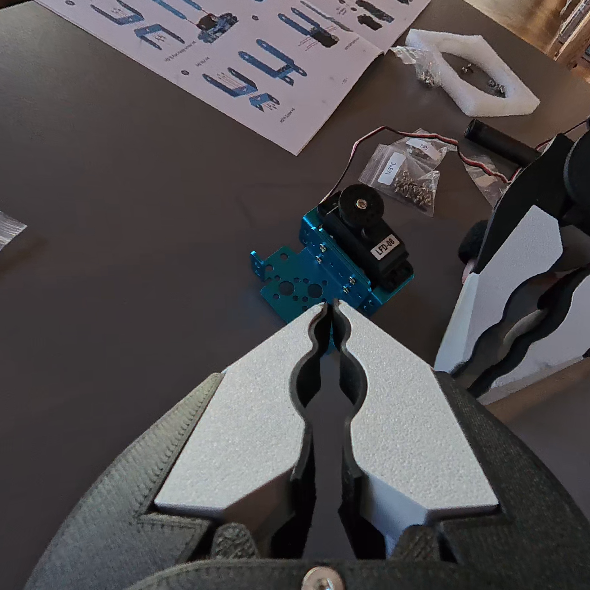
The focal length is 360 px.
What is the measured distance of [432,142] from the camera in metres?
0.301

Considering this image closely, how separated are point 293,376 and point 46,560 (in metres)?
0.057

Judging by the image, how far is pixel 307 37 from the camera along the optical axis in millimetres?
335

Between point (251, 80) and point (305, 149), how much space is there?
72 millimetres

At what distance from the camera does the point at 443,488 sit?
0.199ft

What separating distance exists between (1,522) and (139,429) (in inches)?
1.84

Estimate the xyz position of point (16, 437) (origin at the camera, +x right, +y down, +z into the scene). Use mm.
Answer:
(-98, 52, 136)

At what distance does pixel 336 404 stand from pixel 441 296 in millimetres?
107

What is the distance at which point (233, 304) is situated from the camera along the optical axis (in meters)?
0.187

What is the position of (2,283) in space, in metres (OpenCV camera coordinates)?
(-0.119, -0.003, 0.167)

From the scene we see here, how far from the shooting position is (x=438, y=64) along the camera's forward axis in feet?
1.231

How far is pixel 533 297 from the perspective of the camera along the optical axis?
25.2cm

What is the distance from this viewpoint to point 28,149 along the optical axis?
209mm

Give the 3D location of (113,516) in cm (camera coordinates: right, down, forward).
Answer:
(-3.1, 3.9, 6.3)

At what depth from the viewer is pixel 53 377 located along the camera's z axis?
0.492 ft

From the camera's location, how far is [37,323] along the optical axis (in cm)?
16.1

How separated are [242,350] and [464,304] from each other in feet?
0.366
